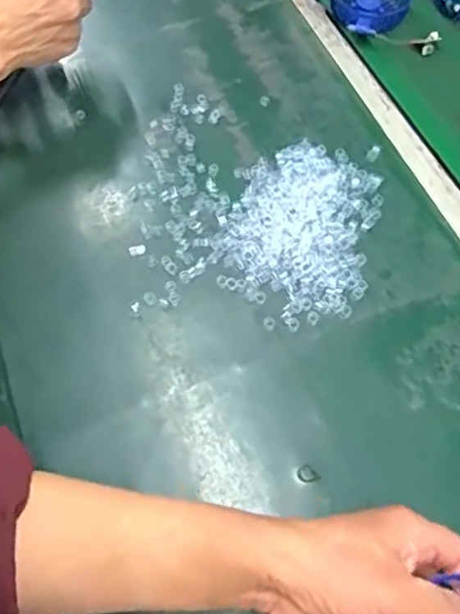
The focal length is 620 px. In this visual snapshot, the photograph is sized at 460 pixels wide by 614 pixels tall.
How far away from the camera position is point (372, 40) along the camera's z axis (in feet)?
2.129

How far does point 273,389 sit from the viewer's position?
48.4 cm

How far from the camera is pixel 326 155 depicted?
0.570 m

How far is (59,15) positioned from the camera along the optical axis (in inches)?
19.50

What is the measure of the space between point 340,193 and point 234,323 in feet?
0.512

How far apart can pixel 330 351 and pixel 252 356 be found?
0.200 feet

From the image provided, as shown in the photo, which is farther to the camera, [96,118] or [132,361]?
[96,118]

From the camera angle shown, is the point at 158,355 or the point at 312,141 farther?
the point at 312,141

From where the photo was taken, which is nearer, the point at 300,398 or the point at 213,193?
the point at 300,398

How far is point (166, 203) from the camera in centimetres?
55.1

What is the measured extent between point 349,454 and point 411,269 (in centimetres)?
16.5

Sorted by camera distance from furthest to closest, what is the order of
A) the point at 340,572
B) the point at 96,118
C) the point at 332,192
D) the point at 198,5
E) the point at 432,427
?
the point at 198,5 → the point at 96,118 → the point at 332,192 → the point at 432,427 → the point at 340,572

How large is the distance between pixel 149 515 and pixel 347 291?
0.239 metres

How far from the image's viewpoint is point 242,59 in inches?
24.98

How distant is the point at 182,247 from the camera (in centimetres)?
53.0

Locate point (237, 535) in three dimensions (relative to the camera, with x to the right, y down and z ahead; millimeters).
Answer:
(4, 123, 357)

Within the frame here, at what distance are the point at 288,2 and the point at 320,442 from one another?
19.43 inches

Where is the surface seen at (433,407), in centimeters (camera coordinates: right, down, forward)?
(15.1, 7.3, 47.9)

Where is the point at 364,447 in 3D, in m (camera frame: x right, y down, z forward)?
(0.097, 0.100, 0.469)

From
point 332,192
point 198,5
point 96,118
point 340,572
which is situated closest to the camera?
point 340,572

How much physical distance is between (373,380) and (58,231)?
293 millimetres

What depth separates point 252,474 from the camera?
0.457 m

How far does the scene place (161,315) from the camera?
0.507 m
